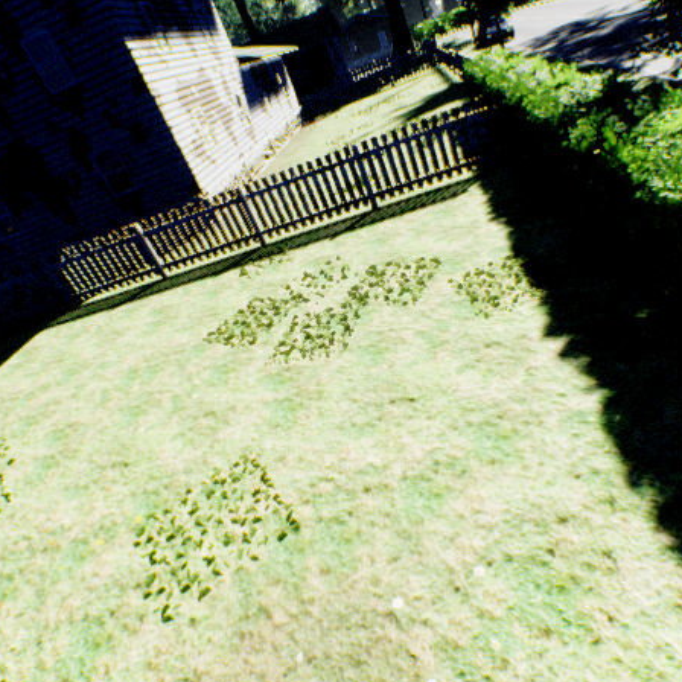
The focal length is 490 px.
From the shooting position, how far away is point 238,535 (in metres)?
5.02

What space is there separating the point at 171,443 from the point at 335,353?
257cm

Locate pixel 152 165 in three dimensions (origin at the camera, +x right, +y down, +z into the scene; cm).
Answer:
(-626, -591, 1605)

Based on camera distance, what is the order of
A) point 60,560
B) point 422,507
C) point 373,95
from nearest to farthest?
point 422,507 → point 60,560 → point 373,95

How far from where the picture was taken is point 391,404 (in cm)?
577

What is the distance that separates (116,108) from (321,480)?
15.0 m

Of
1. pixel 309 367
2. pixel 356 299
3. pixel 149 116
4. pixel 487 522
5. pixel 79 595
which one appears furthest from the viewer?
pixel 149 116

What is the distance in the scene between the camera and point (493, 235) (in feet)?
27.6

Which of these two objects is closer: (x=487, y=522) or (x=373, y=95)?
(x=487, y=522)

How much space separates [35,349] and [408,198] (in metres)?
10.2

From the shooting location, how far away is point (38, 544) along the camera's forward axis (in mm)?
6076

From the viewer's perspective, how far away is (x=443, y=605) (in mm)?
3716

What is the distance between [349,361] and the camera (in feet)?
22.4

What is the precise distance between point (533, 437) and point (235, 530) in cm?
309

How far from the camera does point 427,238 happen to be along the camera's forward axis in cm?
938

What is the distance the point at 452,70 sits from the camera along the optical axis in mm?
28120

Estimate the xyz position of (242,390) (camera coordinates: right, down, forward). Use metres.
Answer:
(-1.43, 0.70, 7.25)

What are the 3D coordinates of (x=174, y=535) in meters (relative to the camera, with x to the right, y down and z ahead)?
(-1.75, 2.03, 5.30)

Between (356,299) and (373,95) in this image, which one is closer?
(356,299)

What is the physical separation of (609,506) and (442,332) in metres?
3.17

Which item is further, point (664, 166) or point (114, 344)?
point (114, 344)

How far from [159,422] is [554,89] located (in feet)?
29.0

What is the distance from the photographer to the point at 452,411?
5.30 metres
